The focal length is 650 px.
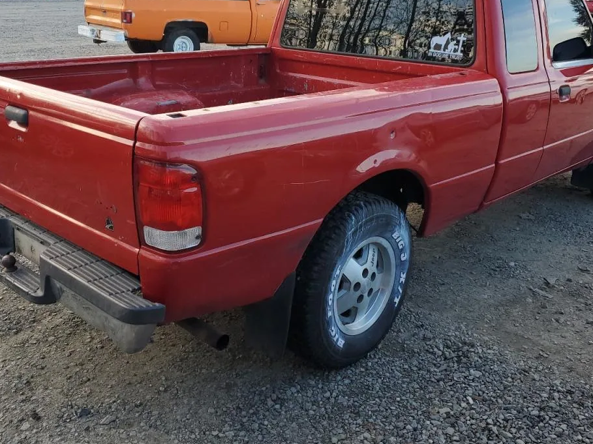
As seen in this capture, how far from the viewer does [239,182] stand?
2361 mm

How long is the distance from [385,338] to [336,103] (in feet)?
4.76

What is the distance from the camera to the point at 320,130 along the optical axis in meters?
2.61

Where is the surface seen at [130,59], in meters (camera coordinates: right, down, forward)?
(-1.03, -1.01, 4.02)

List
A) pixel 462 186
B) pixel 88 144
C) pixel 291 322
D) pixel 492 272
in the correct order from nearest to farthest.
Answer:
1. pixel 88 144
2. pixel 291 322
3. pixel 462 186
4. pixel 492 272

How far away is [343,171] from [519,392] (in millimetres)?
1384

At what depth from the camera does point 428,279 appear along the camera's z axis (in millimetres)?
4251

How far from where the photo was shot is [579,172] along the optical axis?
5682mm

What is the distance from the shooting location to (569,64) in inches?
168

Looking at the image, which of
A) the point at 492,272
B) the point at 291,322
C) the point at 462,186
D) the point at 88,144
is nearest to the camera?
the point at 88,144

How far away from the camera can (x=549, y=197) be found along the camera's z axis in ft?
19.3

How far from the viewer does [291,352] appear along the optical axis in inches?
131

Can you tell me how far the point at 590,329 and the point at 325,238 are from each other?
183cm

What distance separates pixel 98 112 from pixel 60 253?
2.14ft

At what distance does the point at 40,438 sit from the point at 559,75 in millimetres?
3579

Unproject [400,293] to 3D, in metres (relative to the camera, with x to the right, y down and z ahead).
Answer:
(0.54, 0.37, 3.39)

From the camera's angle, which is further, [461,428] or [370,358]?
[370,358]

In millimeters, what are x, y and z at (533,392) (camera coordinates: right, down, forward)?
(1133, 810, 3108)

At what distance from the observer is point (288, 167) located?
252cm

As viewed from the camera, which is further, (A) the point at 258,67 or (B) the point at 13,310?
(A) the point at 258,67

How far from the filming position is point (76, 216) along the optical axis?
264 centimetres

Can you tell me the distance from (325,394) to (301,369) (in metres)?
0.22
